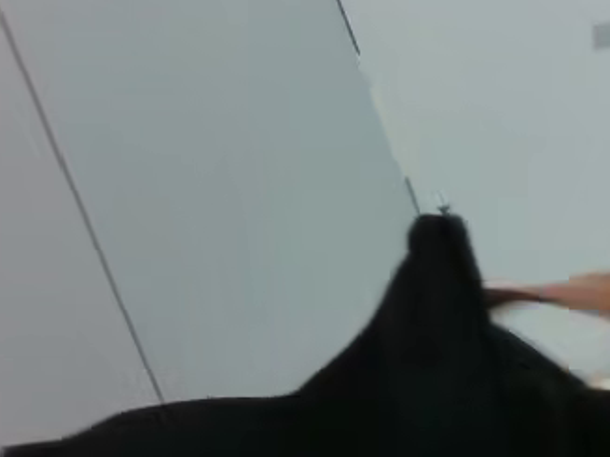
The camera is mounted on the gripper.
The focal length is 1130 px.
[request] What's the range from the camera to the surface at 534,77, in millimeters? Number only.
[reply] 910
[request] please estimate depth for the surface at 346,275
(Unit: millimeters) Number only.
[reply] 857
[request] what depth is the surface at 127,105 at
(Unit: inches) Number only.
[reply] 26.9
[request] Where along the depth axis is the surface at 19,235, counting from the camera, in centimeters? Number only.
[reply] 58.5
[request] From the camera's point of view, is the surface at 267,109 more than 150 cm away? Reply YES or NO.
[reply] NO.
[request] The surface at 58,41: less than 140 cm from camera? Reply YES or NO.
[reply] YES.
